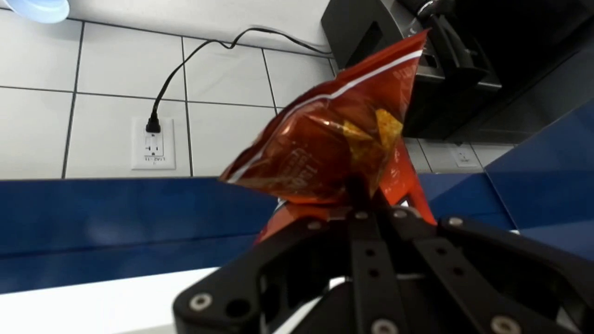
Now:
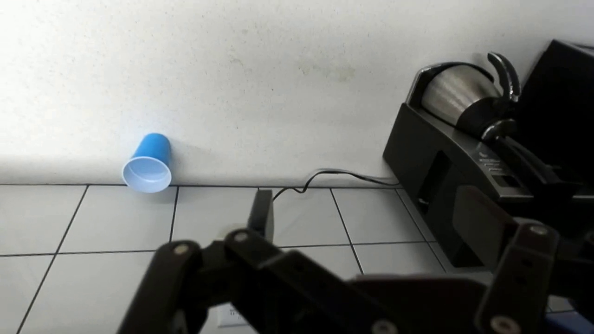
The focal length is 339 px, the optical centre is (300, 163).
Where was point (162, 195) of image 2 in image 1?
[63, 30]
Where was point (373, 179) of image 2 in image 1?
[307, 45]
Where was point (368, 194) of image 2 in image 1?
[300, 59]
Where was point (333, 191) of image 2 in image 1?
[264, 52]
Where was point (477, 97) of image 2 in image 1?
out of view
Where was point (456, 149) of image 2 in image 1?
[390, 21]
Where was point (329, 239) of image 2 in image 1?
[254, 100]
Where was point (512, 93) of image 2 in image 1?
out of view
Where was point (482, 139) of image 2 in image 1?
[418, 15]
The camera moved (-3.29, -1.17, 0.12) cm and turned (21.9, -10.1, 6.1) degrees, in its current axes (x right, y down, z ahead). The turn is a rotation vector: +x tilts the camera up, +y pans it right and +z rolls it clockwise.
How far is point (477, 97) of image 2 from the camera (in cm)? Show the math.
Same point in image 1: out of view, so can't triangulate
Depth ~ 71.9 cm
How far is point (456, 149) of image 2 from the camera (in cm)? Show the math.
Same point in image 1: (390, 21)
Lens distortion: small
Without the rotation = (390, 21) rotated by (-21.9, 10.1, -6.1) degrees = (438, 143)
Disparity in x = 438 - 456 = -18 px
Pixels from centre = 438 - 300 = 138 px
Depth = (focal length * move right - pixels from centre * move ahead) / disparity = (339 * (-3.29) - 138 * 0.12) / (-18) = (-1115.31 - 16.56) / (-18) = -1131.87 / (-18) = 62.9 cm
